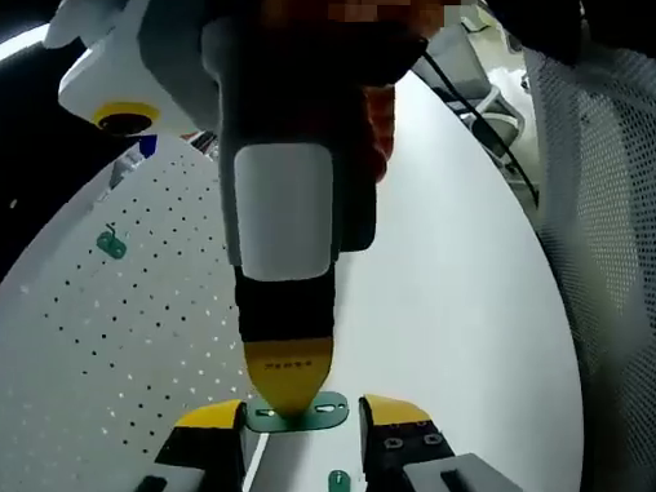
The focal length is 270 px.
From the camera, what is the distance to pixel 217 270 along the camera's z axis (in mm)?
372

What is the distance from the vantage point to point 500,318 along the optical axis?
0.203 meters

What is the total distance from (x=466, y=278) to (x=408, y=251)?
0.369ft

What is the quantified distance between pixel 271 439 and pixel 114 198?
404 mm

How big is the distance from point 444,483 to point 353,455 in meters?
0.213

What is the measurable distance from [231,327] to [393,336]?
216 millimetres

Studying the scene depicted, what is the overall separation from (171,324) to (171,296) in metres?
0.038

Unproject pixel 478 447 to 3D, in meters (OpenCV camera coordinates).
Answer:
(0.119, 0.144, 0.140)

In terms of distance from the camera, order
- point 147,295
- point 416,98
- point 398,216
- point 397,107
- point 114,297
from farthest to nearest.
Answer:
point 397,107 > point 416,98 > point 398,216 > point 147,295 > point 114,297

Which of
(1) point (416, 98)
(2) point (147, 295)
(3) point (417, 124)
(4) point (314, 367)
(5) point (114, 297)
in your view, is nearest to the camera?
(4) point (314, 367)

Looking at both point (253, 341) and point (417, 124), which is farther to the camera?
point (417, 124)

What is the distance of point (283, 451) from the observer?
268 mm

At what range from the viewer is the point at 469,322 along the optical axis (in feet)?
0.743

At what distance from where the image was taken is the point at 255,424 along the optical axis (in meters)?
0.091

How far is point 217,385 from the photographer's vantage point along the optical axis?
0.972 ft

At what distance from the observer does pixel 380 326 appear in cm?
31.5

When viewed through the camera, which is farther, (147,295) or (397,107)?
(397,107)

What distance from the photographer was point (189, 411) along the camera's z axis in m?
0.254

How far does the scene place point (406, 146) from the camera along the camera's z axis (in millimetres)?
587

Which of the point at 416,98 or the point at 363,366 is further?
the point at 416,98

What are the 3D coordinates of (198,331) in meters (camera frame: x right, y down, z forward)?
(-0.166, 0.108, 0.311)

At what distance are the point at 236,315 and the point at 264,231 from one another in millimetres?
345

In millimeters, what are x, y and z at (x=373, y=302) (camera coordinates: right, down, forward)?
(61, 73, 351)
